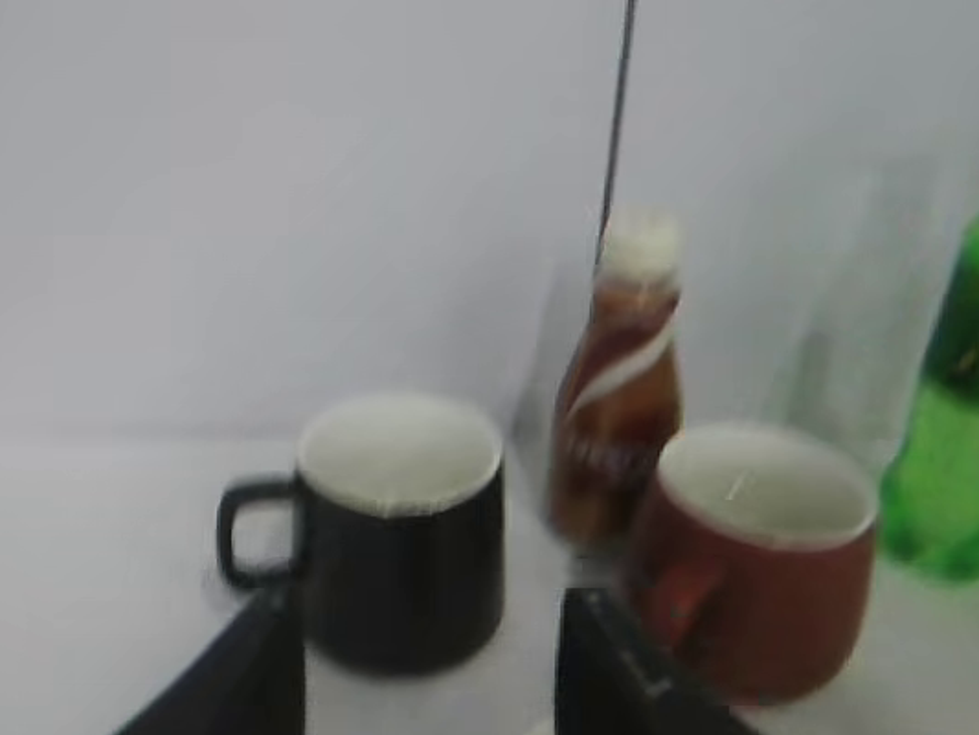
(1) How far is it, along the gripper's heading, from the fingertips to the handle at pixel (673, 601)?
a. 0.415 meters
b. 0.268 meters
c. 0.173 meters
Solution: c
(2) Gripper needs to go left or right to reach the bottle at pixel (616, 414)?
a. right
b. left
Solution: a
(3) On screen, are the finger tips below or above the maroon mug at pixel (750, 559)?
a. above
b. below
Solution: b
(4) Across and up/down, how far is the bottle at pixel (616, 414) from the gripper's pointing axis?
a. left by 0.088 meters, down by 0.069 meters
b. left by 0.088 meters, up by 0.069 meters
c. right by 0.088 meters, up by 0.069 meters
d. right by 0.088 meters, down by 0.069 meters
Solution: d
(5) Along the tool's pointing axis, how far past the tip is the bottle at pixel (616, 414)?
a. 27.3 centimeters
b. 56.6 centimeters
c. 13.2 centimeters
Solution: a
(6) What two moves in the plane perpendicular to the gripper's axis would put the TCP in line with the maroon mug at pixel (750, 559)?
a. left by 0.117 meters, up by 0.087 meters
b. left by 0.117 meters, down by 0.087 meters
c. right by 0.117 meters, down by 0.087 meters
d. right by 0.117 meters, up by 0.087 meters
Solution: c
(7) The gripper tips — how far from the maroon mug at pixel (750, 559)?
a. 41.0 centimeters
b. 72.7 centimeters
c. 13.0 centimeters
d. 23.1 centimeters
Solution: d
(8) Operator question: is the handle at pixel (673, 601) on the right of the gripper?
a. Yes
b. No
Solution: a
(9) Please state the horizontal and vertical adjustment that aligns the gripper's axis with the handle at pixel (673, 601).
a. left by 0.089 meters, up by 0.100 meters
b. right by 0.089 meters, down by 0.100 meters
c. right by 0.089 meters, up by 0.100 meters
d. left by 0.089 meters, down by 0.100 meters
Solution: b
